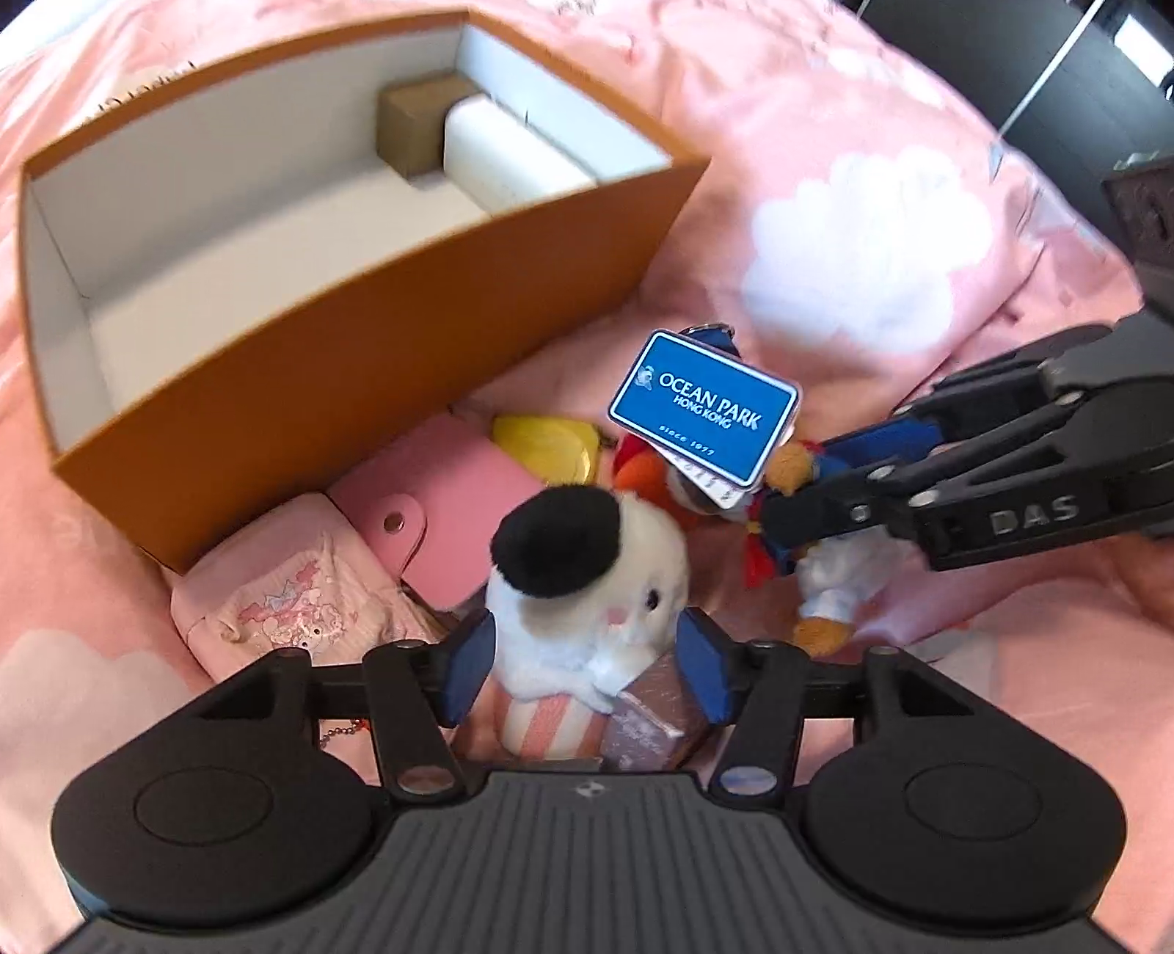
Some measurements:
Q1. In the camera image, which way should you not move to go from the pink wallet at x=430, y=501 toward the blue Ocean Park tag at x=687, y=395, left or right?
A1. Left.

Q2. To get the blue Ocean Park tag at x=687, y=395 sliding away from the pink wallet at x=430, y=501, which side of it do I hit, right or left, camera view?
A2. Left.

